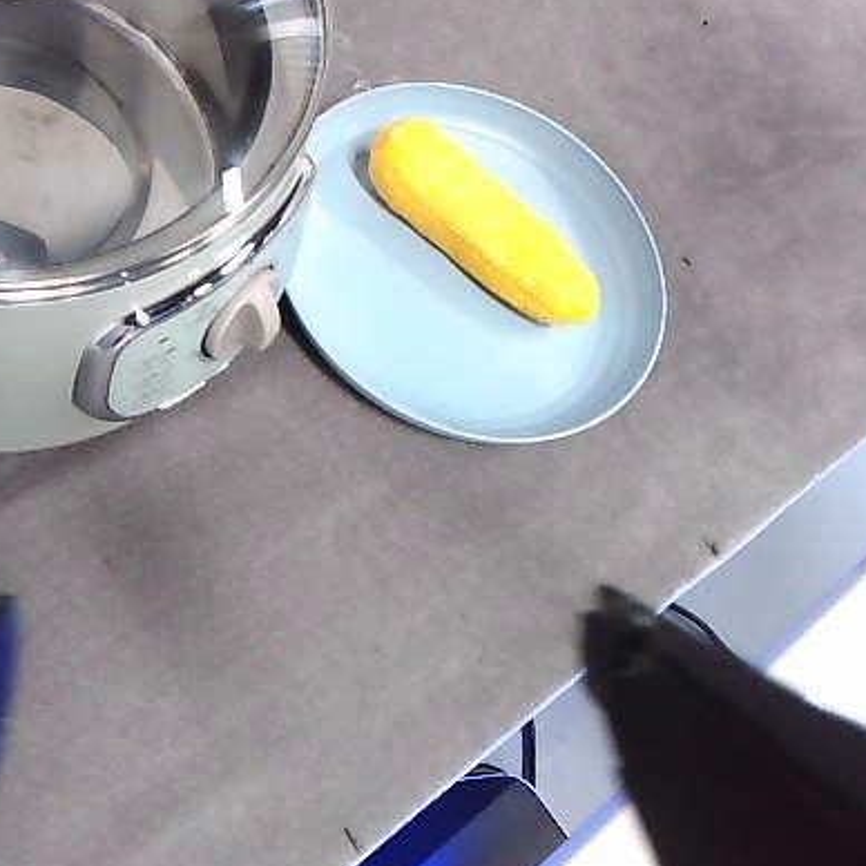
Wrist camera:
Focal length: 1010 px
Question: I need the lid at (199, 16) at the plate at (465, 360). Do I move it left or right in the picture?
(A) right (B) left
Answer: (A)

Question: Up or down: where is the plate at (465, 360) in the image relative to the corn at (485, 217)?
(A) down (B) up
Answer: (A)

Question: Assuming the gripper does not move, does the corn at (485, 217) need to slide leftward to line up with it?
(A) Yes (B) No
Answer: (A)

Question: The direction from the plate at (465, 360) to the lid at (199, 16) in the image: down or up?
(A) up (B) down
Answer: (A)

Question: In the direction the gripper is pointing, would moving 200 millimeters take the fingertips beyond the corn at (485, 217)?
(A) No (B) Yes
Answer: (A)

